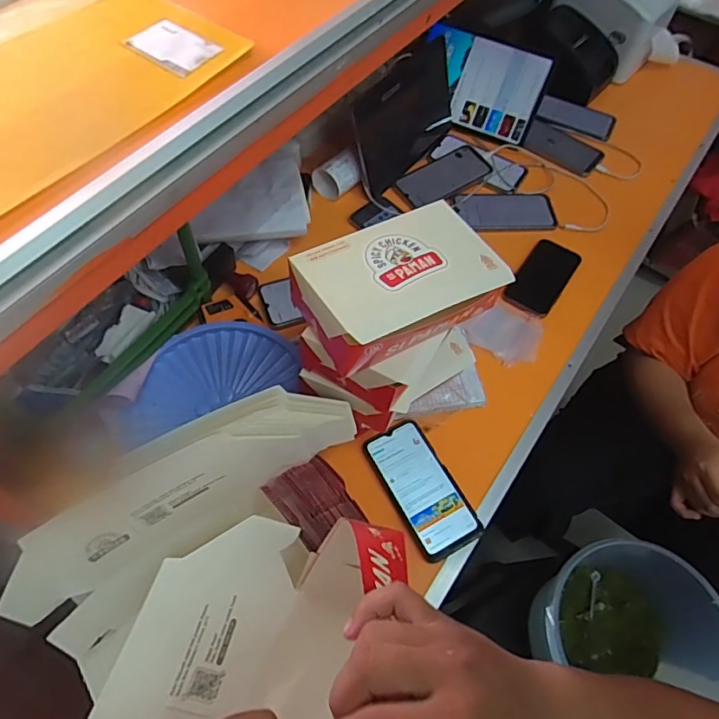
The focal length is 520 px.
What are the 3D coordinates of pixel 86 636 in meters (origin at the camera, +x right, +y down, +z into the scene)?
(-0.266, 0.269, 0.502)

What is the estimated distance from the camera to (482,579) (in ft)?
4.423

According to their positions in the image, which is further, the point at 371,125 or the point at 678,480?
the point at 371,125

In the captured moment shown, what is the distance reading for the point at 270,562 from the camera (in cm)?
49.2

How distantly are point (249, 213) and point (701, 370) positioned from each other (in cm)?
71.5

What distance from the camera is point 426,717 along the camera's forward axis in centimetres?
23.9

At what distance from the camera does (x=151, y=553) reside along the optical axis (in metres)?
0.540

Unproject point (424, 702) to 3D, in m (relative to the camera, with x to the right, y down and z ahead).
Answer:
(0.030, 0.162, 0.243)

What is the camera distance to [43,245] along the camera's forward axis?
39.2 cm

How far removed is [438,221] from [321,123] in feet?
1.662

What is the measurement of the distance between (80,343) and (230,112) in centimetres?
35.9

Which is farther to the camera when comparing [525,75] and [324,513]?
[525,75]

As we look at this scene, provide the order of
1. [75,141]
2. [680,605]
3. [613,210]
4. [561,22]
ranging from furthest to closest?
[561,22] > [613,210] > [680,605] > [75,141]

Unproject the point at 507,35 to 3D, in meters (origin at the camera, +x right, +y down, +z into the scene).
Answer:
(0.306, -0.672, 1.068)

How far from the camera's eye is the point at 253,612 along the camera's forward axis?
46.2cm

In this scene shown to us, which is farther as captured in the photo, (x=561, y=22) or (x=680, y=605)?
(x=561, y=22)

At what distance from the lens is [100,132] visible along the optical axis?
45.7 centimetres

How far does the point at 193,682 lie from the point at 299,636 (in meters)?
0.090

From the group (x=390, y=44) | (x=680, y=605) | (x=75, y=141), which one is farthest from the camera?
(x=680, y=605)

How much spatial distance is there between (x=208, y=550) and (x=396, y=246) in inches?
13.28

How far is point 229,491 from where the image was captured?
1.847 ft

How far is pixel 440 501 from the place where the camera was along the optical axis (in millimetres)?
619

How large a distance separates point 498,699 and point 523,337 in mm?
543
